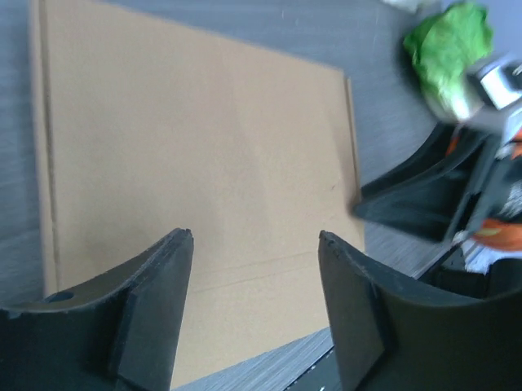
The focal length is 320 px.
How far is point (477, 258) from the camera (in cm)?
60.3
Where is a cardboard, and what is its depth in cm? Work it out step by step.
Pixel: (173, 125)
Opposite edges: (189, 28), (211, 372)
Apparent size = √((211 − 189)² + (372 − 28)²) = 345 px
Actual size ≈ 23.9 cm
Distance = focal length × actual size ÷ apparent size = 320 × 23.9 ÷ 345 = 22.2 cm
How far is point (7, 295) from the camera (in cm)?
20.0
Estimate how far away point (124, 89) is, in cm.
19.6
